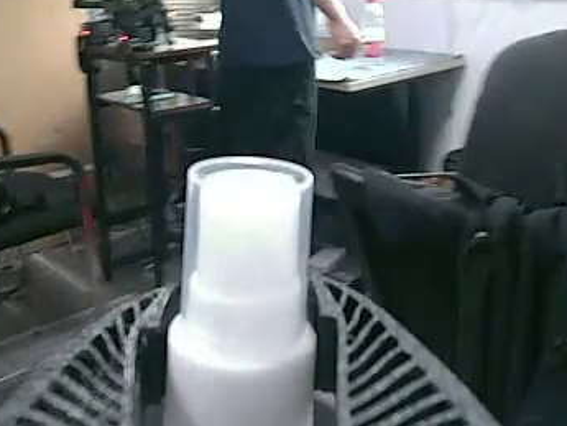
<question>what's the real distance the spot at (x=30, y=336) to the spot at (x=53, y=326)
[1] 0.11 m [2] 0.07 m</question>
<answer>[2]</answer>
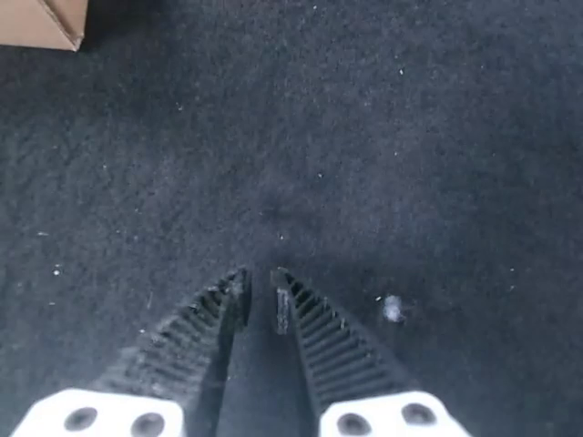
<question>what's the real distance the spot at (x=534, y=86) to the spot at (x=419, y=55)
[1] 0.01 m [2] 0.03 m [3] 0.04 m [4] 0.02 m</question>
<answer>[3]</answer>
